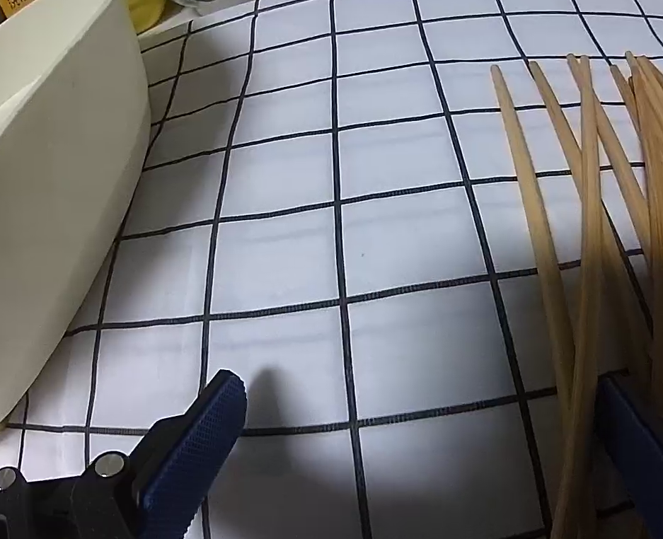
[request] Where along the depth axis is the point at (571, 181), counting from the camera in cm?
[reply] 13.9cm, roughly.
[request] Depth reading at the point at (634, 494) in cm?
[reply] Approximately 6.9cm.
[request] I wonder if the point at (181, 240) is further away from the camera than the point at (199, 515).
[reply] Yes.
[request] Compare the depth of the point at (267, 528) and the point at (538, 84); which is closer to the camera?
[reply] Looks like the point at (267, 528).
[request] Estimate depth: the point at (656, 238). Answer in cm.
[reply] Depth: 11.7cm.
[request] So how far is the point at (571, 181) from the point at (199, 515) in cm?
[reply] That's roughly 16.9cm.
